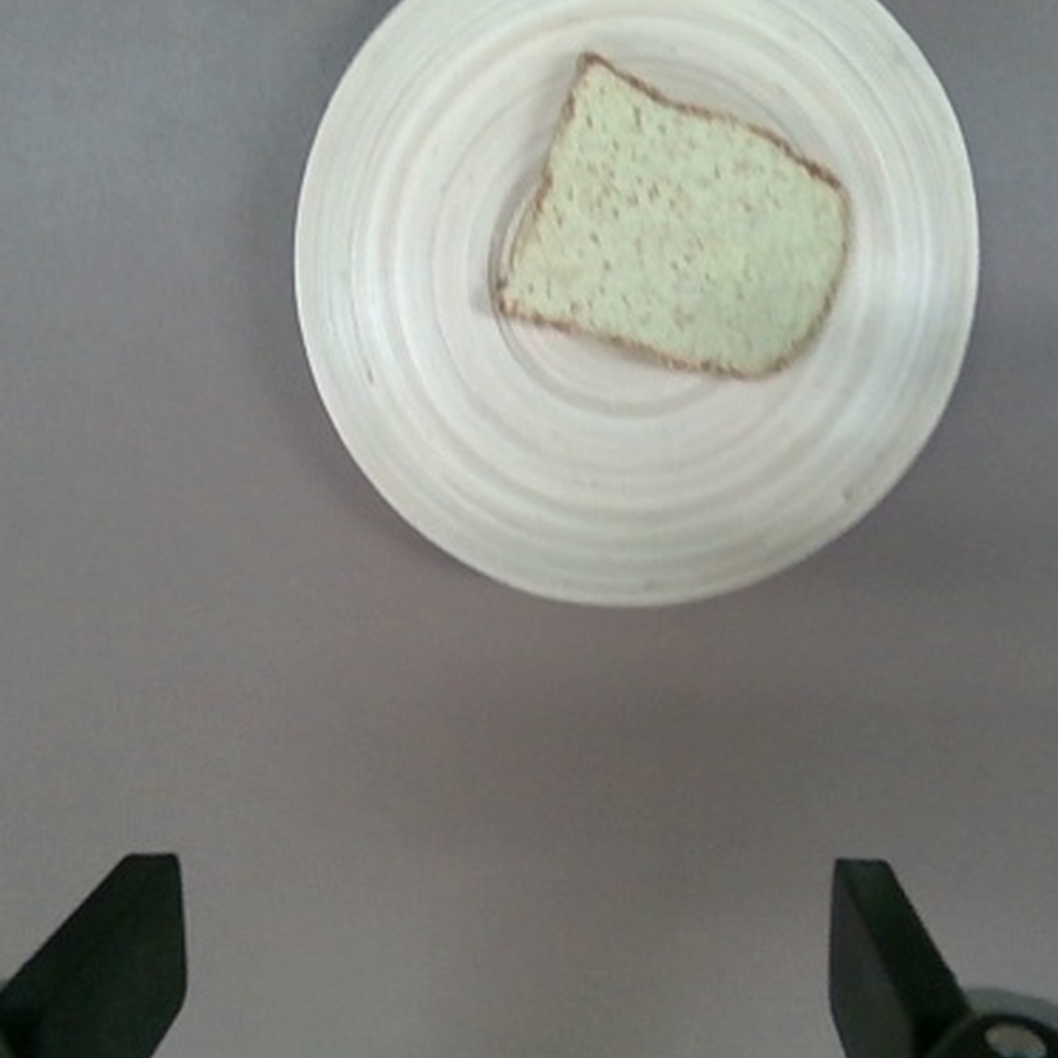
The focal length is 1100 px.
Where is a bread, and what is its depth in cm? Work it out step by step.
Location: (685, 239)
Edge pixels: (542, 181), (833, 294)
Size in pixels = sqrt((833 - 542)^2 + (294 - 181)^2) = 312 px
Actual size ≈ 13.9 cm
Depth = focal length * actual size / size in pixels = 1100 * 13.9 / 312 = 49.0 cm
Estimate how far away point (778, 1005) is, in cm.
63.4
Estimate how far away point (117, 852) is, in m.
0.573
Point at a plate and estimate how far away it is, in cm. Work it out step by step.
Location: (588, 475)
Edge pixels: (296, 255), (977, 255)
Size in pixels = 977 - 296 = 681 px
Actual size ≈ 30.0 cm
Depth = focal length * actual size / size in pixels = 1100 * 30.0 / 681 = 48.5 cm
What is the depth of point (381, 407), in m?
0.497
